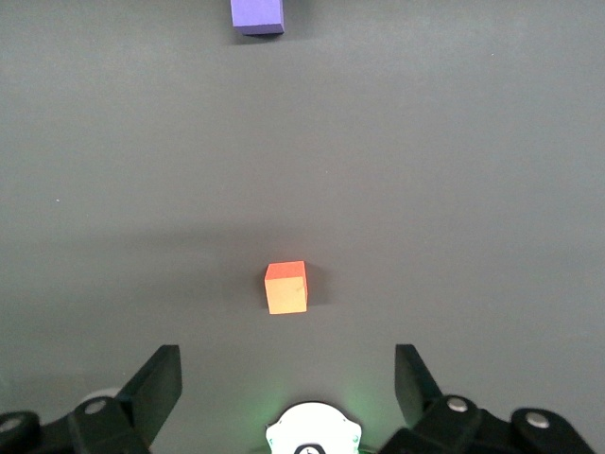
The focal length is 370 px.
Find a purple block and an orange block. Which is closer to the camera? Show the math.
Purple block: pixel (258, 17), depth ≈ 45.1 cm
Orange block: pixel (285, 288), depth ≈ 56.7 cm
Compare the depths: 45.1 < 56.7
Closer: purple block
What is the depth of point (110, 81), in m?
0.535
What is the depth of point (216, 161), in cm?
56.8
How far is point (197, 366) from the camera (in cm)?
69.1
